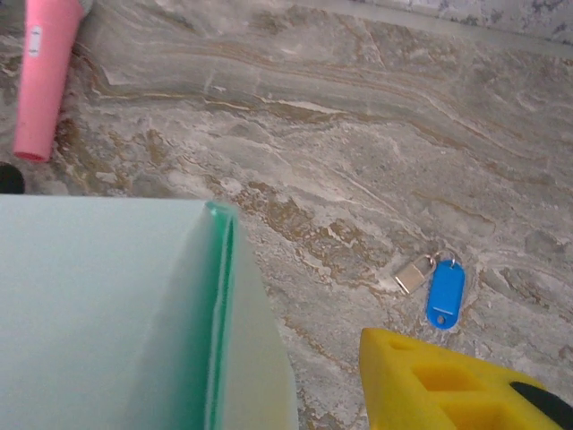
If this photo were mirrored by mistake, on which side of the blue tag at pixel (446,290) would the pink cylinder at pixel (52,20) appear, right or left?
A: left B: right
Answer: B
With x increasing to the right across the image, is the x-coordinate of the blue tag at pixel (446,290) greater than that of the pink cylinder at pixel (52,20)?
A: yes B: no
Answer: A
